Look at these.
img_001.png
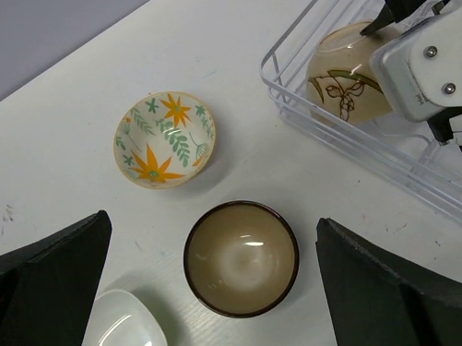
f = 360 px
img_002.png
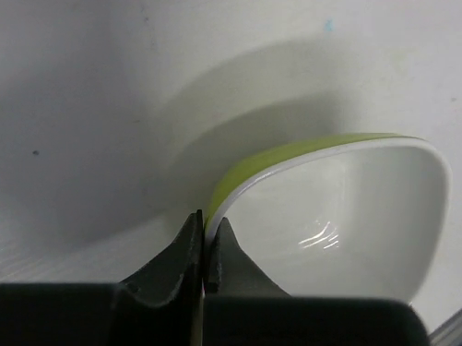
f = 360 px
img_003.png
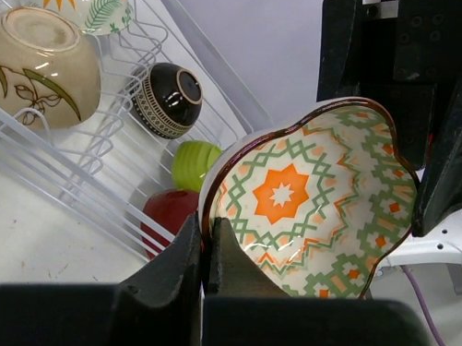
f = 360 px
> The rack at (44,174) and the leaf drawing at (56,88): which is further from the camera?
The rack.
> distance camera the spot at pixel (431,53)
19.1 cm.
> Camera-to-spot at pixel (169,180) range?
53.2 cm.
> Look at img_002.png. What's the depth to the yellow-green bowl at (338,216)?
17.8 cm.
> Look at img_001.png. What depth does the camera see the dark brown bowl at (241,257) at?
39.6 cm.
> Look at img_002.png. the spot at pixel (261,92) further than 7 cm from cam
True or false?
True.
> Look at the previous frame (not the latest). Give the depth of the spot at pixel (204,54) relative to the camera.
14.5 cm.
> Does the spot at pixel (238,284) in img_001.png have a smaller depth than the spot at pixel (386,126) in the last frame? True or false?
False.
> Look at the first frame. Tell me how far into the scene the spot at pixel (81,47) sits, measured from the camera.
54.9 cm.
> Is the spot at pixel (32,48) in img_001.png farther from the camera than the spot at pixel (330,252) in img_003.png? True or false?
True.
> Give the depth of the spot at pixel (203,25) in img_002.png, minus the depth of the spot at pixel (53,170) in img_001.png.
-34.0 cm.
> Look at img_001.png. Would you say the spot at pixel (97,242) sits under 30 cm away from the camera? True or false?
True.
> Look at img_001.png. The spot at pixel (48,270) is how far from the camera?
9.8 cm.
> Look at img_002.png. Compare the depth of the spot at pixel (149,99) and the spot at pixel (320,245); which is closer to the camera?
The spot at pixel (149,99).
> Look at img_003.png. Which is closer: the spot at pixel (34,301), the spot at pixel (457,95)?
The spot at pixel (34,301).
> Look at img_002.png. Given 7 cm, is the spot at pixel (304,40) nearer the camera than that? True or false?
False.
